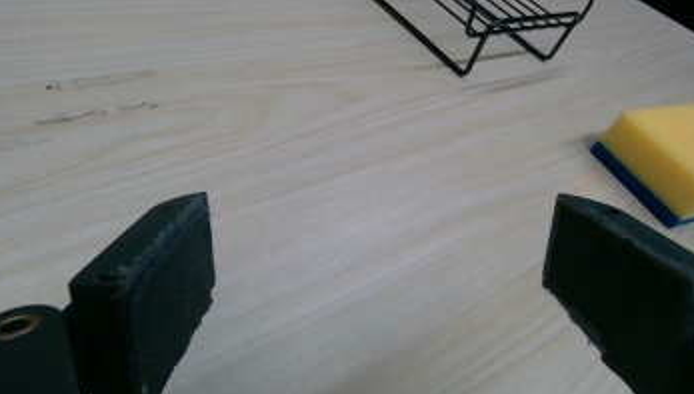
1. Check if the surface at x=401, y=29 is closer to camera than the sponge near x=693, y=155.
no
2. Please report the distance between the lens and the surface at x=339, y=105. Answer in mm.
254 millimetres
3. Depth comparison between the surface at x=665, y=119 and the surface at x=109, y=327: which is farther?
the surface at x=665, y=119
